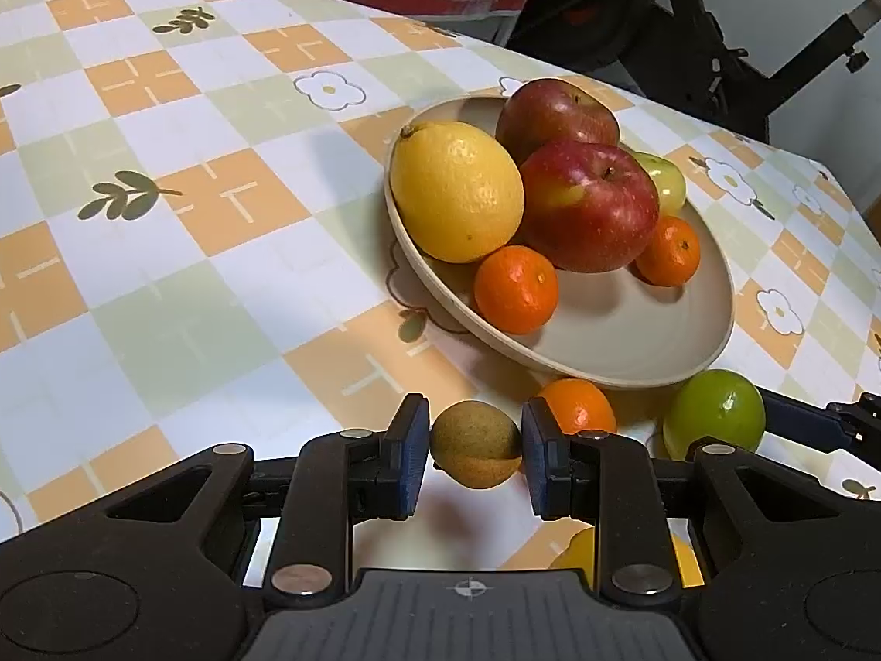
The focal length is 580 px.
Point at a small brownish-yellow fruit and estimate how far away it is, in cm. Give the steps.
Location: (475, 443)
Endpoints: (475, 401), (475, 489)
Size in the image = 489 − 401 = 88 px
Physical size ≈ 2.4 cm
Distance = focal length × physical size ÷ size in the image = 580 × 2.4 ÷ 88 = 15.8 cm
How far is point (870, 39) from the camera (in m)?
1.060
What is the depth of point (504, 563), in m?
0.185
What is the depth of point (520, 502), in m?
0.203
